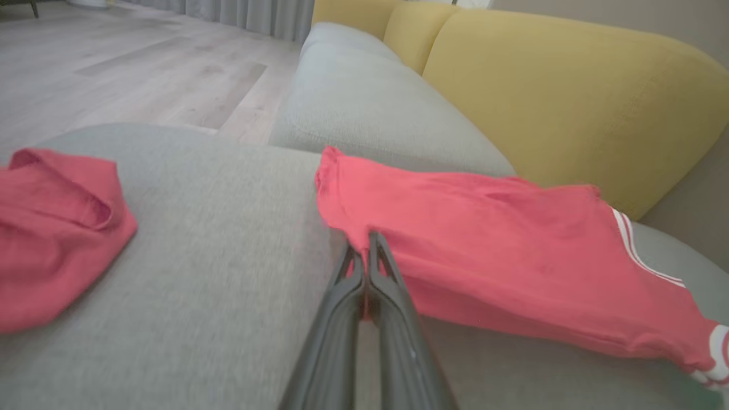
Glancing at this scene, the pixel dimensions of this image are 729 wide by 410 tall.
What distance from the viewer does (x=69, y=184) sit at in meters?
0.165

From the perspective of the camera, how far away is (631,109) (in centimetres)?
51.1

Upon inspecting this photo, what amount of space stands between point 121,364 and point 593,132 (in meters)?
0.759

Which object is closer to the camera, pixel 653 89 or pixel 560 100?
pixel 653 89

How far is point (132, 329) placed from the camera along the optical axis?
0.469ft

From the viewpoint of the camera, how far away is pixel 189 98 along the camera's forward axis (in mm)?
1296

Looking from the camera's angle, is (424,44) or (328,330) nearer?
(328,330)

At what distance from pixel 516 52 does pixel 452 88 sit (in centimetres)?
33.4

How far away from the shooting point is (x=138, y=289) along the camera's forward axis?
16.1cm

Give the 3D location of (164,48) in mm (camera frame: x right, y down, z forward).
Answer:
(-1310, -1023, 1804)

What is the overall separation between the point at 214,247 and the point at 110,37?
7.964 ft

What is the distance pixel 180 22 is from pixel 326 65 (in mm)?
2649

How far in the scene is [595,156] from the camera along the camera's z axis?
1.848ft

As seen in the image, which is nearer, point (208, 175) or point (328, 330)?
point (328, 330)

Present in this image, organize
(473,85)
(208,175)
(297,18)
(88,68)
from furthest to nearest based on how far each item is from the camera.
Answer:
(297,18) → (88,68) → (473,85) → (208,175)

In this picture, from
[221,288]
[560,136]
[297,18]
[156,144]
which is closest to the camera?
[221,288]

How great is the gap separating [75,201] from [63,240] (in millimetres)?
30

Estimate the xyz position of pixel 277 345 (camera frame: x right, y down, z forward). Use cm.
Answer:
(-5.0, 8.1, 15.5)

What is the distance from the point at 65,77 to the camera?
1.152 m

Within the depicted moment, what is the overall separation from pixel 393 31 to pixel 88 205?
243.9cm

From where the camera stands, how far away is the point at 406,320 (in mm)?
67

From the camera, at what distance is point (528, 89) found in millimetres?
739

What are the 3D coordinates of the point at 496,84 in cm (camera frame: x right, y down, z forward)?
(41.1, -37.5, 87.2)
